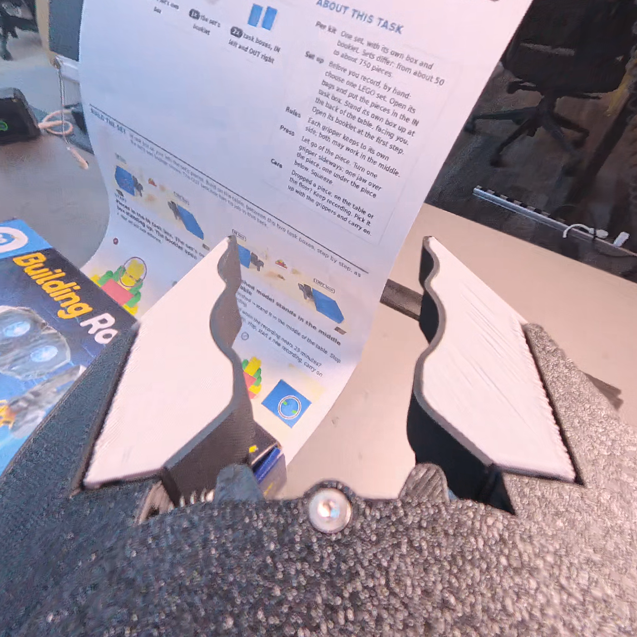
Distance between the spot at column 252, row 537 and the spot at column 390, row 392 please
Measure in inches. 9.8 in
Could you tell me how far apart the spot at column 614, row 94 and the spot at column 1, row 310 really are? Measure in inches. 118.1 in
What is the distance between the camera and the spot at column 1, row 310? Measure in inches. 9.6 in
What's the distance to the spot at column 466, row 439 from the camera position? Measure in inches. 2.6 in
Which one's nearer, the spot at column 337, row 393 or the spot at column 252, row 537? The spot at column 252, row 537
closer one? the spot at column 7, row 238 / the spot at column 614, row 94 The spot at column 7, row 238
